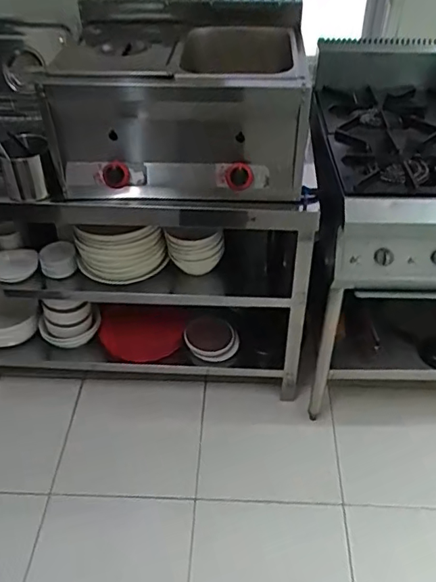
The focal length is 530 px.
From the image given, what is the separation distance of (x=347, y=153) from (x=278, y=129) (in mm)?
174

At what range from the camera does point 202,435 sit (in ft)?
5.431

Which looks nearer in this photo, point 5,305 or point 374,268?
point 374,268

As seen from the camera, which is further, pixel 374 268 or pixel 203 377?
pixel 203 377

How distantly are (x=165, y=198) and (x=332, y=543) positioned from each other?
3.240 ft

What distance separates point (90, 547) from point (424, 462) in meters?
0.956

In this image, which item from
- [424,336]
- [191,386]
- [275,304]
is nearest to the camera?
[275,304]

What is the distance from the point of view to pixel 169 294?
1.478 meters

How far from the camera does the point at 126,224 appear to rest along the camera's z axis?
1282 millimetres

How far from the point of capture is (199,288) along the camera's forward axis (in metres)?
1.480

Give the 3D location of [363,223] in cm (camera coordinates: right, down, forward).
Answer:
(30.6, -14.2, 111.6)

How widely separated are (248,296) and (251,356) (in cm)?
25.9

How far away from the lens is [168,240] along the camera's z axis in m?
1.366

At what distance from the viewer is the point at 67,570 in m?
1.446

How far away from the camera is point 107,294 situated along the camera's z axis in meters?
1.481

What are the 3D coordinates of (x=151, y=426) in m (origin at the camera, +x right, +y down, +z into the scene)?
(-0.211, 0.425, 1.702)

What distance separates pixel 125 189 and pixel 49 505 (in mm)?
933

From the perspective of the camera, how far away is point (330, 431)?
5.254ft

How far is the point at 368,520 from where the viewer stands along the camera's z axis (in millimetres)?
1449

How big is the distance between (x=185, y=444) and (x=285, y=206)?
83.1cm

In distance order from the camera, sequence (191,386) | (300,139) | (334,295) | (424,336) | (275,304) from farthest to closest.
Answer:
(191,386)
(424,336)
(275,304)
(334,295)
(300,139)

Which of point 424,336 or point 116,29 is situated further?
point 424,336

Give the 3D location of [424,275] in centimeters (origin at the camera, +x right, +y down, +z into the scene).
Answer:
(47.2, -3.6, 121.3)
